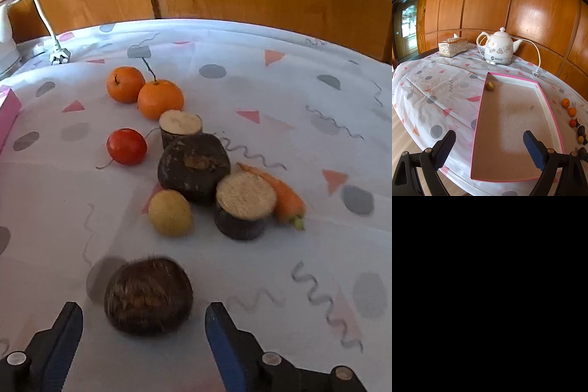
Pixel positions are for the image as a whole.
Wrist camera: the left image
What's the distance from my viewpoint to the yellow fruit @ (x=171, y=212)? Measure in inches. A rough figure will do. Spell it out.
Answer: Six inches
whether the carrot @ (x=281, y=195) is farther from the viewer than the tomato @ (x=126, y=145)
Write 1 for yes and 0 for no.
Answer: 0
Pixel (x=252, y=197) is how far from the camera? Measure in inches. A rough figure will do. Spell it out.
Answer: Six inches
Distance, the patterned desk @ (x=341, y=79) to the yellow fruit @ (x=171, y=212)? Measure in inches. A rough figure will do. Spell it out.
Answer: Ten inches
